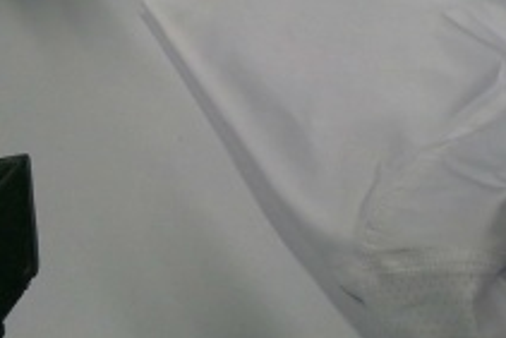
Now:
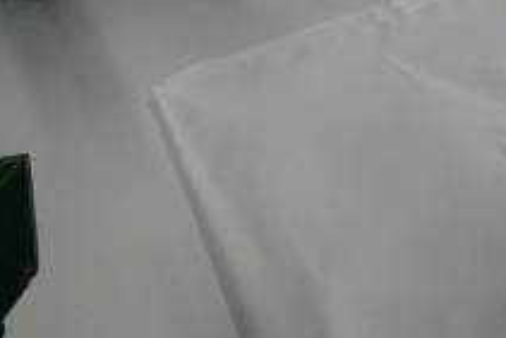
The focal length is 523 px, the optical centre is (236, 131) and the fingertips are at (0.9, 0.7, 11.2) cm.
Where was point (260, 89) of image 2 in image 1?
out of view
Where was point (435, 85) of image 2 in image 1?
out of view
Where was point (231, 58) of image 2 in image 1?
out of view
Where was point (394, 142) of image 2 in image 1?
[355, 22]
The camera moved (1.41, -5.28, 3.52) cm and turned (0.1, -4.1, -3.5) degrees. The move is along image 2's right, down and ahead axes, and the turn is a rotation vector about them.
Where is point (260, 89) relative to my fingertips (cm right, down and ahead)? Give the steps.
Match in image 1: out of view, so can't triangulate
Depth by eye ≈ 24.3 cm
Right of the camera = (x − centre x) × depth / focal length = (260 − 236) × 24.3 / 523 = 1.1 cm
Down from the camera = (y − centre y) × depth / focal length = (89 − 131) × 24.3 / 523 = -2.0 cm
From the fingertips = (right, down, depth) − fingertips = (1.1, -2.0, 24.3) − (0.9, 0.7, 11.2) = (0.2, -2.7, 13.1) cm
Between the fingers? no
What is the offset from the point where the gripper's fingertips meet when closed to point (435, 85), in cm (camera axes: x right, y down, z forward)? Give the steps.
Match in image 1: out of view, so can't triangulate
Depth by eye ≈ 23.1 cm
Right of the camera = (x − centre x) × depth / focal length = (435 − 236) × 23.1 / 523 = 8.8 cm
Down from the camera = (y − centre y) × depth / focal length = (85 − 131) × 23.1 / 523 = -2.0 cm
From the fingertips = (right, down, depth) − fingertips = (8.8, -2.0, 23.1) − (0.9, 0.7, 11.2) = (7.9, -2.7, 11.9) cm
Between the fingers? no
